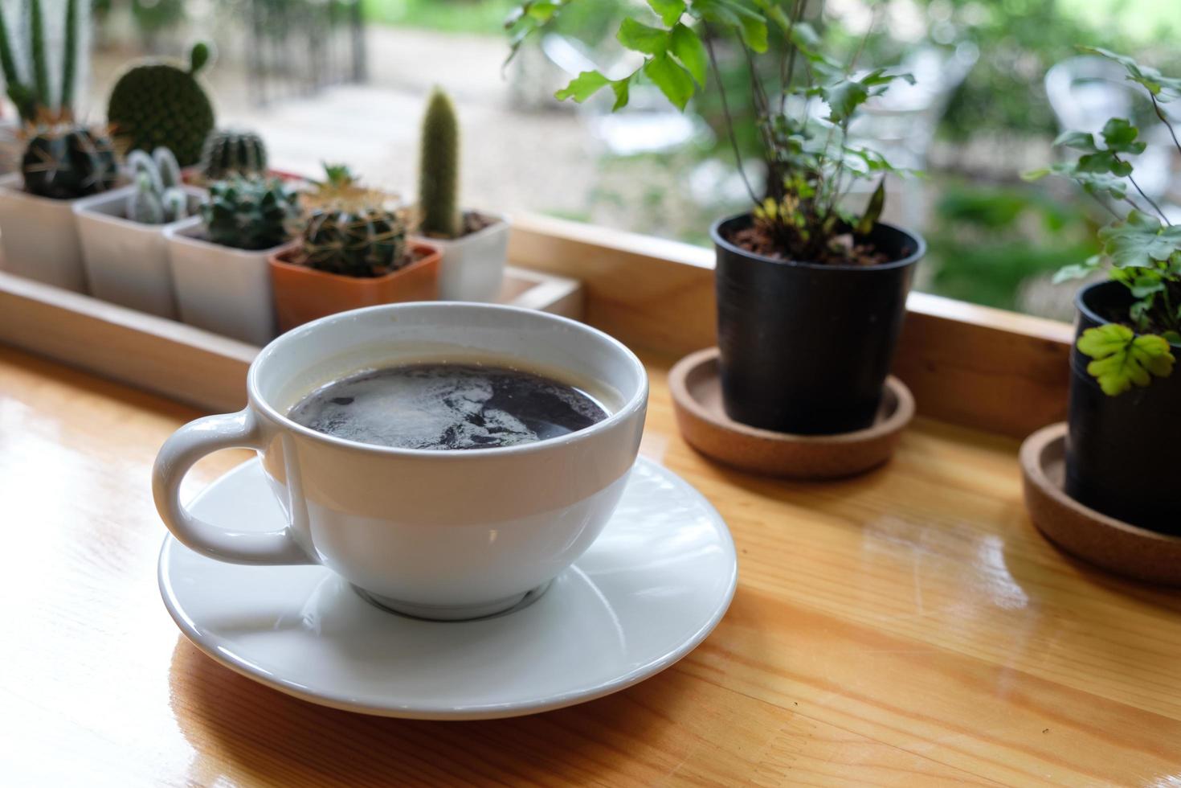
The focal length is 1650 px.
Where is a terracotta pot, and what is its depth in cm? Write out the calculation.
Pixel: (346, 291)
Opposite edges: (275, 293), (439, 276)
Apparent size = √((439 - 275)² + (293 - 276)²) = 165 px
True size ≈ 6.9 cm
Depth = focal length · true size / apparent size = 1650 · 6.9 / 165 = 69.0 cm
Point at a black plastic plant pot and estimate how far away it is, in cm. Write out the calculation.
Pixel: (809, 332)
Opposite edges: (724, 403), (920, 238)
Apparent size = √((920 - 724)² + (403 - 238)²) = 256 px
True size ≈ 10.1 cm
Depth = focal length · true size / apparent size = 1650 · 10.1 / 256 = 65.1 cm
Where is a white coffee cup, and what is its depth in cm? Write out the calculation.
Pixel: (422, 490)
Opposite edges: (153, 487), (638, 445)
Apparent size = √((638 - 153)² + (487 - 445)²) = 487 px
True size ≈ 15.1 cm
Depth = focal length · true size / apparent size = 1650 · 15.1 / 487 = 51.2 cm
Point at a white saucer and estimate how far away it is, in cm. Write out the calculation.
Pixel: (476, 657)
Opposite edges: (178, 624), (731, 596)
Apparent size = √((731 - 178)² + (624 - 596)²) = 554 px
True size ≈ 17.7 cm
Depth = focal length · true size / apparent size = 1650 · 17.7 / 554 = 52.7 cm
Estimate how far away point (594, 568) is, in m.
0.562
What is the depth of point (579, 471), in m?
0.505
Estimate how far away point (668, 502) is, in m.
0.597
